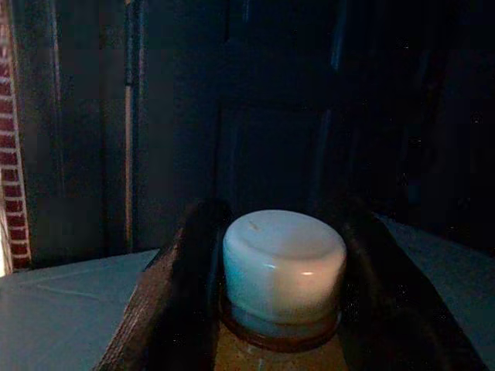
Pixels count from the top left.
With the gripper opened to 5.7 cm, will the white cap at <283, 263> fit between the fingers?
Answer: Yes.
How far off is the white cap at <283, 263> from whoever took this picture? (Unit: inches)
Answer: 2.5 in from the camera.
